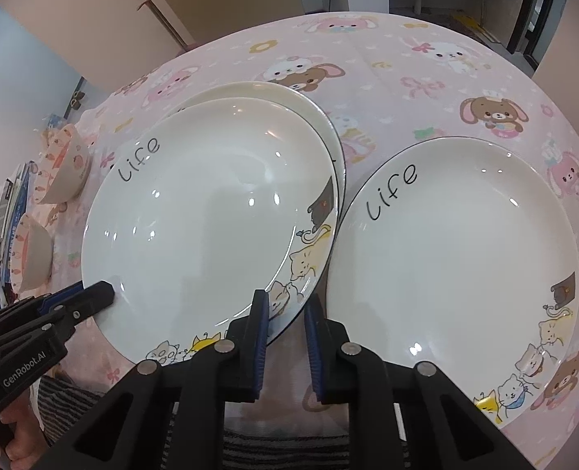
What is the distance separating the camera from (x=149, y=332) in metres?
0.14

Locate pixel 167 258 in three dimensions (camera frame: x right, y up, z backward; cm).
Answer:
(-9.0, -1.7, -17.1)

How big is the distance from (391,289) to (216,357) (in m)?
0.12

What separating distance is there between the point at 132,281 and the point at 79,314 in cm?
5.3

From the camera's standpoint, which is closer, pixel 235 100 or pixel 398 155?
pixel 398 155

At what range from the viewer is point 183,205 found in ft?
0.59

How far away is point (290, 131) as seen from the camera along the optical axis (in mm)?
153

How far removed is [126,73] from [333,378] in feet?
6.46

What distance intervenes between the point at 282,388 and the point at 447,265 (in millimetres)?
143

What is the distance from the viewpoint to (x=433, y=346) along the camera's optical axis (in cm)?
13.7

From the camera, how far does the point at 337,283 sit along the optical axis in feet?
0.44

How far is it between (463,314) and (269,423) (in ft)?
0.52

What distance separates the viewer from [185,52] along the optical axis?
1098 millimetres

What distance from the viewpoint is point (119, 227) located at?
17.1 centimetres

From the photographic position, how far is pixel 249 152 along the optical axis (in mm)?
170

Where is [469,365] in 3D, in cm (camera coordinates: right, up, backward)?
(12.4, -8.9, -12.2)

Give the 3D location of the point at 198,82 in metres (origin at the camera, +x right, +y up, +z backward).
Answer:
(-0.109, 0.185, -0.250)

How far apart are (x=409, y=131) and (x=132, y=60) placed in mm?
1800

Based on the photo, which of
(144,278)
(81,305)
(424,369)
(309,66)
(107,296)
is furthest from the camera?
(309,66)

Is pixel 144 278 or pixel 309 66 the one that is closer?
pixel 144 278

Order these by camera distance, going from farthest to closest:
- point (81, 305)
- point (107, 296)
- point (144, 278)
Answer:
point (144, 278) > point (107, 296) > point (81, 305)

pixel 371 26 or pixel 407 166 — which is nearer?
pixel 407 166

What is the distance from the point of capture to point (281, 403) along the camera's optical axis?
0.15m
